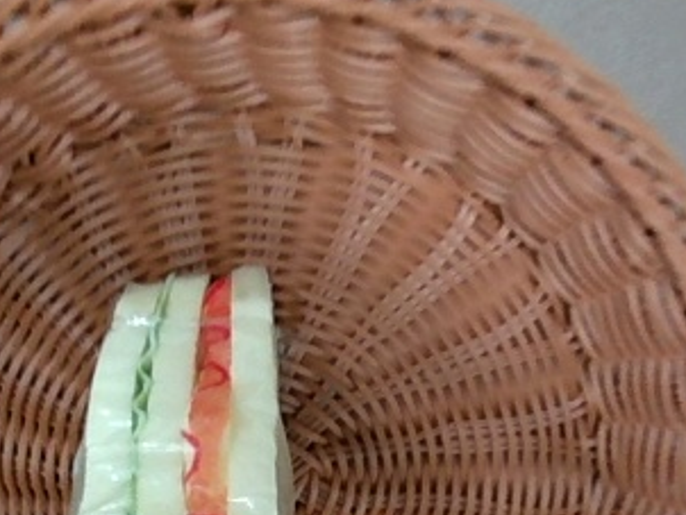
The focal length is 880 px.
Where in the image can you see the round reddish-brown wicker basket? Format: JSON
Answer: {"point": [512, 391]}
